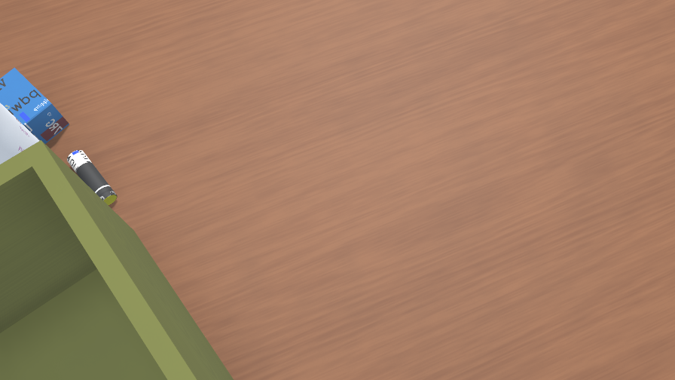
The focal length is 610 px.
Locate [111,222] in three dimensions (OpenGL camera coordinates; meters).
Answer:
(-0.139, -0.020, -0.375)

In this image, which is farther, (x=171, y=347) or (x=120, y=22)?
(x=120, y=22)

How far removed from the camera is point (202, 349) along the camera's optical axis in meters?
0.383

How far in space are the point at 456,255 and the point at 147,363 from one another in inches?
9.70

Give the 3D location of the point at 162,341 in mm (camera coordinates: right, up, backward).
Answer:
(-83, -72, -287)

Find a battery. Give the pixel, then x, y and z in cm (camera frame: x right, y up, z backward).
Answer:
(91, 176), at (-19.4, 1.1, -48.0)

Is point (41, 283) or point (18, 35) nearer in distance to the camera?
point (41, 283)

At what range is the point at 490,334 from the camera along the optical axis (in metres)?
0.460

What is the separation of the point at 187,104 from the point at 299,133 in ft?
0.327

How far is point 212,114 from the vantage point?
51.7 centimetres

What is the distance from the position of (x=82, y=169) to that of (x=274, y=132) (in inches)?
6.12

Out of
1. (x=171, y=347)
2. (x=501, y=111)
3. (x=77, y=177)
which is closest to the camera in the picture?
(x=171, y=347)

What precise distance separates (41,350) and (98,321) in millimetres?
44

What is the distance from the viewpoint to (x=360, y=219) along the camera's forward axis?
0.489 m

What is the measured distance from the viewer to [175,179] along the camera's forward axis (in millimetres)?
496

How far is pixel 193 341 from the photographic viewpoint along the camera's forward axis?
0.364 m

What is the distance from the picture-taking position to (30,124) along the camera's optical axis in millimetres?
474

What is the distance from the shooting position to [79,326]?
45.1 cm
